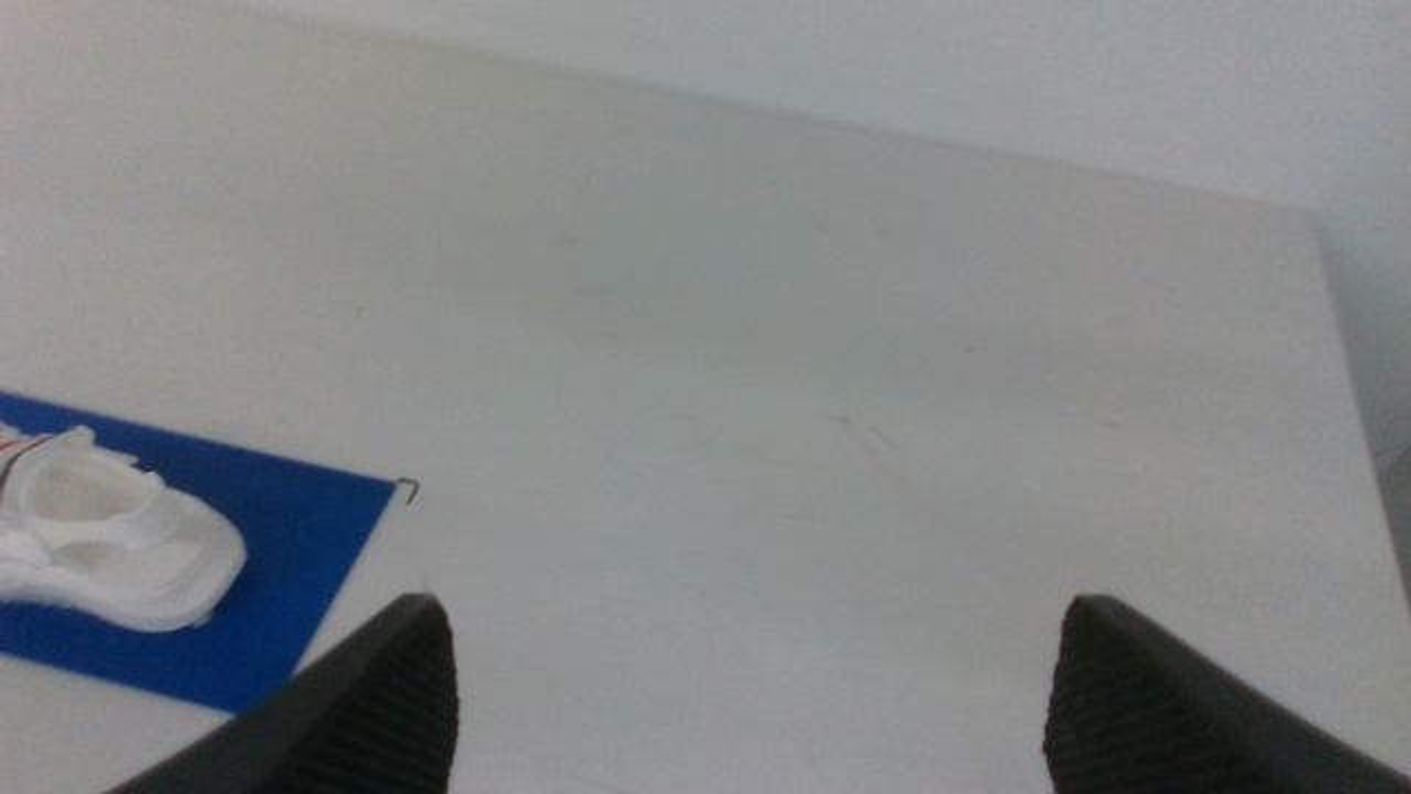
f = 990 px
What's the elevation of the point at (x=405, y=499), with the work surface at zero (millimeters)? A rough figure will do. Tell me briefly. Its height is 0 mm.
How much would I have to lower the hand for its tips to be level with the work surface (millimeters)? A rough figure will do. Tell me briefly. The drop is 214 mm.
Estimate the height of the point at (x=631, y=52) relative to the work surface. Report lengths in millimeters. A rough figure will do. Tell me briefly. Its height is 23 mm.
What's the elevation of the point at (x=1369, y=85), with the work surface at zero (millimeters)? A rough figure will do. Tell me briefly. It's 68 mm up.
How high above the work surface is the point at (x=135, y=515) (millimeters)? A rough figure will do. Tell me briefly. Its height is 48 mm.
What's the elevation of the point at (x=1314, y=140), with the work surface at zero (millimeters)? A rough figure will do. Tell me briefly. Its height is 33 mm.
